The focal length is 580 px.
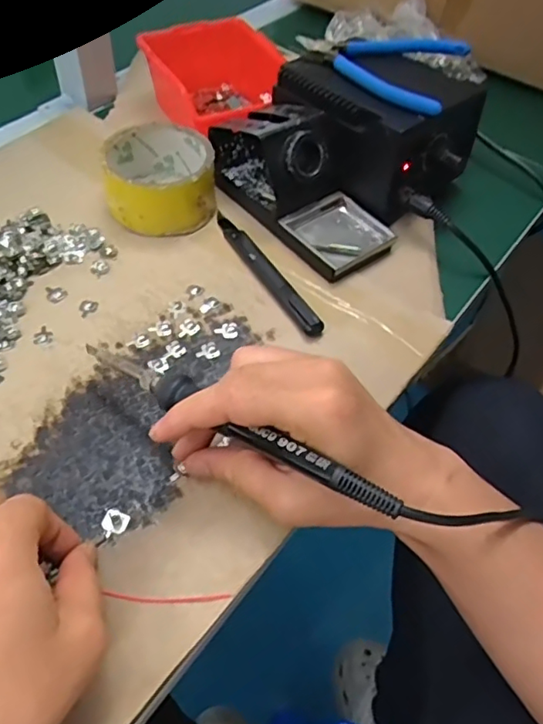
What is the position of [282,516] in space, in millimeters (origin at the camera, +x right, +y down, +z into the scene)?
(6, 82, 305)

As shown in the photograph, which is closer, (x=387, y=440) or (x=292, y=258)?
(x=387, y=440)

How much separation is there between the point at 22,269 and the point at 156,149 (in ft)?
0.512

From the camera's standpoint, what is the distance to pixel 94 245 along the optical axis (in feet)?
1.443

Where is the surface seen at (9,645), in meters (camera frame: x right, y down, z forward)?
(-0.097, 0.105, 0.213)

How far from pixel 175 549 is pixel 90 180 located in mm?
323

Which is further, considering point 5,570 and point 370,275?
point 370,275

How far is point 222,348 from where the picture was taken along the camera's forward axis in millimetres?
399

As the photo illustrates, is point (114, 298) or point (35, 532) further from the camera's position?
point (114, 298)

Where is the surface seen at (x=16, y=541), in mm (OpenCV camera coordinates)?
(-103, 72, 233)

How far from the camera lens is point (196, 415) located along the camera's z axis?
0.939 ft

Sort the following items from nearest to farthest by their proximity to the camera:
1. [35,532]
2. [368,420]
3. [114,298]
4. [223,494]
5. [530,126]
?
[35,532] < [368,420] < [223,494] < [114,298] < [530,126]

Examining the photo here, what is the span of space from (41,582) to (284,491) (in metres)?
0.124

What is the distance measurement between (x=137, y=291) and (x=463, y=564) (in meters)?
0.280

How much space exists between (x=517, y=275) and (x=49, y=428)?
1075 mm

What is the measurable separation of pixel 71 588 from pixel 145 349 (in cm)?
17.1

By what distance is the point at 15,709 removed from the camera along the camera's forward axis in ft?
0.680

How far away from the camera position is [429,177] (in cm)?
47.0

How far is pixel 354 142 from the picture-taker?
451mm

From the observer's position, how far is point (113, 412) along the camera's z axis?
1.192ft

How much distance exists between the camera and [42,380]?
37.2 centimetres

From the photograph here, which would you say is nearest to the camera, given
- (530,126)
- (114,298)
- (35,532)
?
(35,532)

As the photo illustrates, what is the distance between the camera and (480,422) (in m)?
0.481
